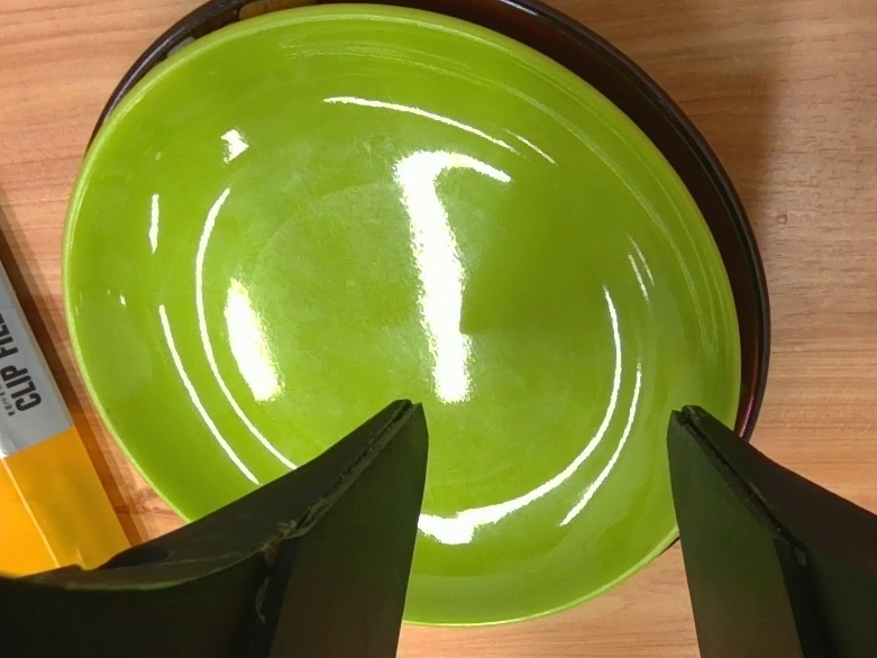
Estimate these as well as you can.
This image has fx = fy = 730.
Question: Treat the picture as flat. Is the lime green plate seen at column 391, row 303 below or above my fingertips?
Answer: above

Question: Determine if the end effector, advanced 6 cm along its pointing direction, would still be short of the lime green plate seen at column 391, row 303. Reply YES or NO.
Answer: NO

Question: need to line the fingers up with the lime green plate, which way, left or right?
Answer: left

